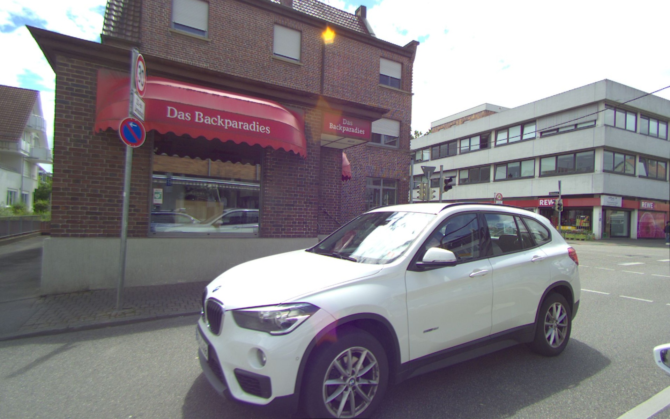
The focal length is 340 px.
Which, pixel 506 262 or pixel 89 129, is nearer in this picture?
pixel 506 262

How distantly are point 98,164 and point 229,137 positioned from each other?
241 cm

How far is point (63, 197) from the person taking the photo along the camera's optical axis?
5.91 metres

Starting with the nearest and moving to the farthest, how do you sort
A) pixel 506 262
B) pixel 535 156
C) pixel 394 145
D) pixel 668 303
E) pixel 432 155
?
pixel 506 262 → pixel 668 303 → pixel 394 145 → pixel 535 156 → pixel 432 155

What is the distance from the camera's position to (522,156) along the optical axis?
34.0 metres

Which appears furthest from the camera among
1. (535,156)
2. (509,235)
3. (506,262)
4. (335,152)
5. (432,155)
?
(432,155)

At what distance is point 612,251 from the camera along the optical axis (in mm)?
15168

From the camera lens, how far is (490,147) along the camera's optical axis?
37013mm

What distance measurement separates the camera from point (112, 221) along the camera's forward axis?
6.27 metres

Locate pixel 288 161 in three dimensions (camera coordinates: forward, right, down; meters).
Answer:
(7.92, -1.14, -1.12)

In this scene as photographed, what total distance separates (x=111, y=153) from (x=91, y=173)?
47cm

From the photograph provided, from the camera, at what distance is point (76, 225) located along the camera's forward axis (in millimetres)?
5988

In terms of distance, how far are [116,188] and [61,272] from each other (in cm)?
161

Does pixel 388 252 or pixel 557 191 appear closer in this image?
pixel 388 252

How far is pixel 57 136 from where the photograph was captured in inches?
230

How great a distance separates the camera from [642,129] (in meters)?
34.1

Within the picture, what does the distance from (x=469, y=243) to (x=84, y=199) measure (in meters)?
6.36

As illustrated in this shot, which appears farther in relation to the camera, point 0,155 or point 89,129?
point 0,155

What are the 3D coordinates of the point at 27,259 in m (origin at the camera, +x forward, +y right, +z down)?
(9.69, -8.76, 1.30)

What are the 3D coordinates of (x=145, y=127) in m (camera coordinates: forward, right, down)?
(5.59, -3.13, -1.32)

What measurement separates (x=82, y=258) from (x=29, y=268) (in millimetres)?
3797

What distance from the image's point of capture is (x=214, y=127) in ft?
19.9

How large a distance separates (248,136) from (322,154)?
151 inches
